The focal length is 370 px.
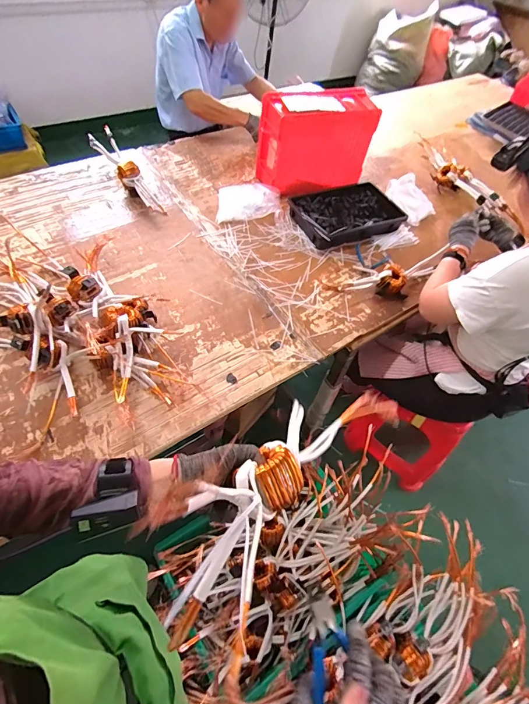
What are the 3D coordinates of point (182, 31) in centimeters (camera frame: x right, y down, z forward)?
(-31.0, -120.7, 138.0)

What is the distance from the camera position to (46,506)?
39.3 centimetres

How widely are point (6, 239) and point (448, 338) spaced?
1.361 meters

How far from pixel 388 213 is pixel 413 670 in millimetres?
1334

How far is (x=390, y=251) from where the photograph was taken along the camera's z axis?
4.146 ft

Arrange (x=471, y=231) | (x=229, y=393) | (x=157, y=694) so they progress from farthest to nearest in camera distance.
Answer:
(x=471, y=231) → (x=229, y=393) → (x=157, y=694)

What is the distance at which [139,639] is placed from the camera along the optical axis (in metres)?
0.421

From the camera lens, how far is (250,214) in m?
1.272

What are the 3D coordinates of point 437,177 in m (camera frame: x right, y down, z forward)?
(0.705, -0.715, 1.497)

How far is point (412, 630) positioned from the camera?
93.7cm

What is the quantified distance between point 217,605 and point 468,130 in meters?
2.345

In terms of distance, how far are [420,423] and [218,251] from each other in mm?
891

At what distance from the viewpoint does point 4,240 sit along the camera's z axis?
1.100 meters

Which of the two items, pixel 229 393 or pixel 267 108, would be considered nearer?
pixel 229 393

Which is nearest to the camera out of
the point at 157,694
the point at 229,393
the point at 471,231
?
the point at 157,694

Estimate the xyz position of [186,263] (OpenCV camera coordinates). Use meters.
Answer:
(-0.241, -0.276, 1.138)

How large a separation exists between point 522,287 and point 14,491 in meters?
0.973

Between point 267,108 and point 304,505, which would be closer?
point 304,505

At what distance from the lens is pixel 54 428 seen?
0.794 metres

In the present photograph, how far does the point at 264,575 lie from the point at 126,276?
0.913m

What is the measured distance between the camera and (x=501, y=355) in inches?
37.86

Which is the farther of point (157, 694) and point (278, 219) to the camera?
point (278, 219)

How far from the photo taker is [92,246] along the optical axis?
43.13 inches
